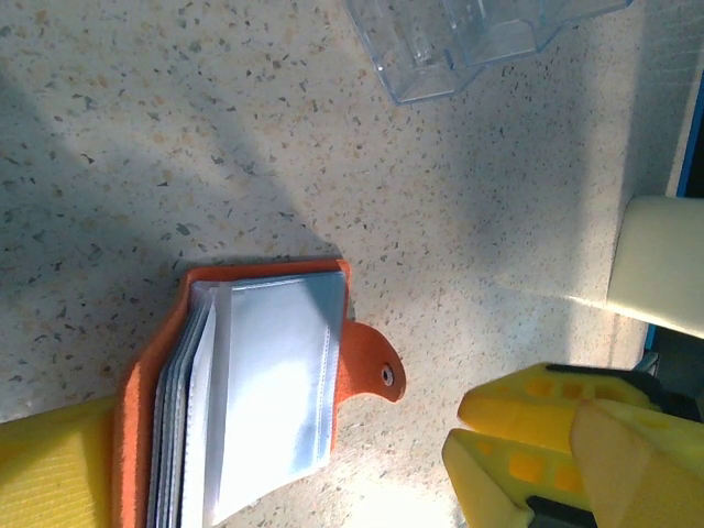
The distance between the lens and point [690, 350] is 590 millimeters.
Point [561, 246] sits 334 millimeters from the camera.
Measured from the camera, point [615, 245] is 412 millimeters away.
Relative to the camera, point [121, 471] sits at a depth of 84 millimeters.
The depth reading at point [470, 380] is 288 millimeters.
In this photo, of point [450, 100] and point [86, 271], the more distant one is point [450, 100].
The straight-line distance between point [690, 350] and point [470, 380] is 495 millimeters.
